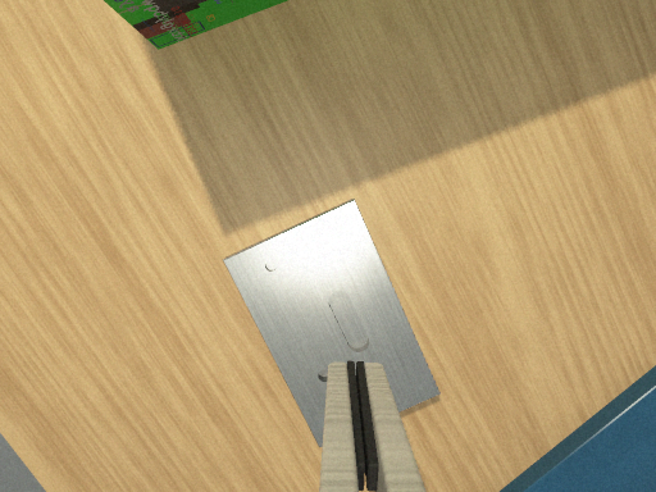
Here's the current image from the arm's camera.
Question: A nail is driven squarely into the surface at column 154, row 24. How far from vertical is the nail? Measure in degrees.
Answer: 90°

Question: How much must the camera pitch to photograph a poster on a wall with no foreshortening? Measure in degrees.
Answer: 81°

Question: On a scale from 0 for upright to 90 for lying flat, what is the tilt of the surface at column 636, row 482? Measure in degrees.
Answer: 90°

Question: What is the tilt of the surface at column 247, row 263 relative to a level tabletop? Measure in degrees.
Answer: 0°

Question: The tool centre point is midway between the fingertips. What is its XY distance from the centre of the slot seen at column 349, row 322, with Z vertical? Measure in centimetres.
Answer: 0.3 centimeters

